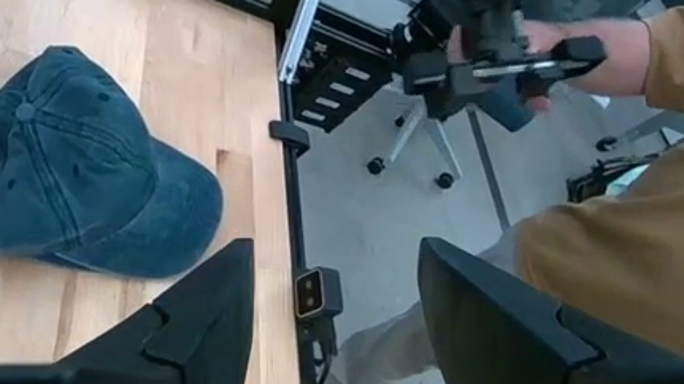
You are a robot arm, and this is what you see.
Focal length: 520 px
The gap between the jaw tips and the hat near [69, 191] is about 14.1 in.
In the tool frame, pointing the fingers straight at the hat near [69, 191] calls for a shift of 7.4 in left and 4.2 in down.
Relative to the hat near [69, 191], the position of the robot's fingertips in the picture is lower.
